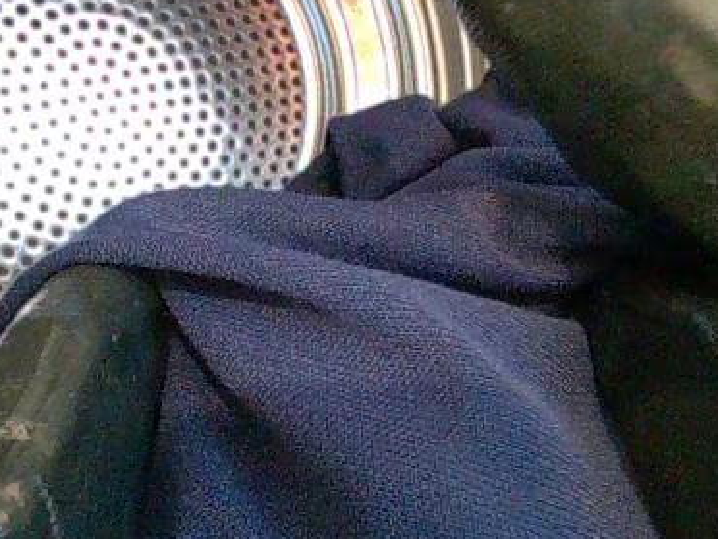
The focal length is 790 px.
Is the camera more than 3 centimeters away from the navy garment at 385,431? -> Yep.
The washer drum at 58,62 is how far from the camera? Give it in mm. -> ~514 millimeters.
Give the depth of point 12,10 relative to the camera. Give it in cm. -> ~49.5 centimeters.
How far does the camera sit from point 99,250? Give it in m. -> ~0.086 meters.
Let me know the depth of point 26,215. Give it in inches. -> ~20.1 inches.
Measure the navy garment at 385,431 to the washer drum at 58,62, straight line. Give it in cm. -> ~50.6 centimeters.
